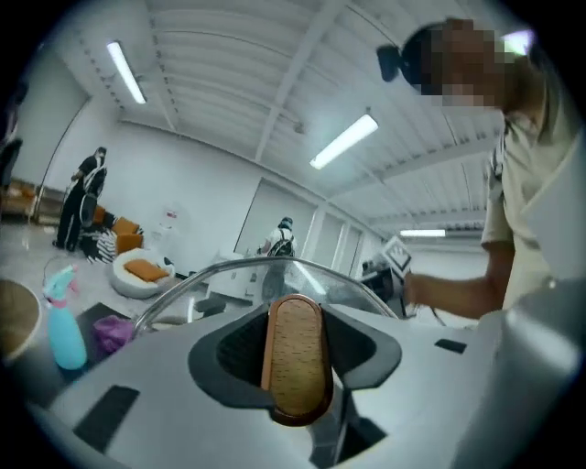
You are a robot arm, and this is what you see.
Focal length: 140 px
(1) Camera distance of the spot at pixel x=250, y=159 in meters?
Solution: 2.59 metres
(2) I want to know how far the spot at pixel x=250, y=159 is from the spot at pixel x=350, y=264. Report lengths in meters.
Solution: 3.80 metres
(3) is the spot at pixel x=301, y=237 more distant from the lens than the spot at pixel x=400, y=278
Solution: Yes
(4) Report the depth value at the spot at pixel x=356, y=268. Report lengths in meters.
Solution: 3.85 metres
(5) How much distance lies between the spot at pixel x=400, y=278 and the spot at pixel x=319, y=256, point to point in meters?
Solution: 3.36 metres
(6) How far away from the viewer does the spot at pixel x=222, y=123 sit in meters?
Solution: 1.92 metres
(7) Depth to the spot at pixel x=350, y=264, please. Report lengths in meters.
Solution: 3.92 metres
